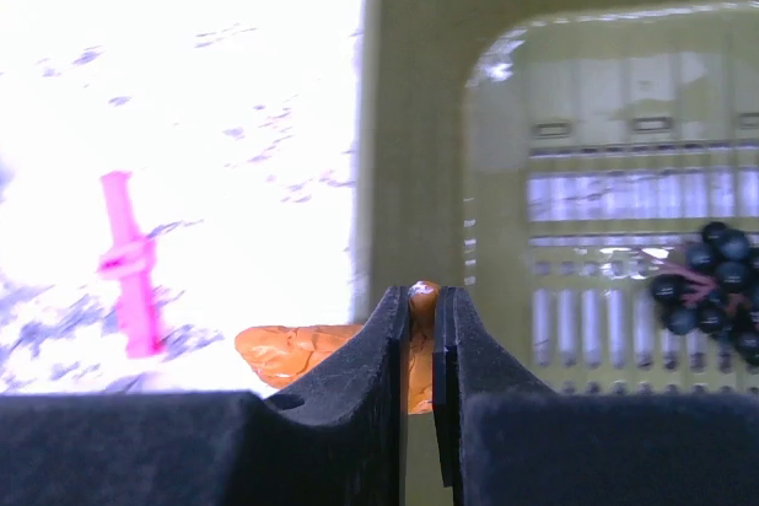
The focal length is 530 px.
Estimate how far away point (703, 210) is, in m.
0.34
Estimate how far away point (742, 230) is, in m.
0.33
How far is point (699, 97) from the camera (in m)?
0.34
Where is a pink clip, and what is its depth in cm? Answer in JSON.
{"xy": [125, 264], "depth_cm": 43.0}
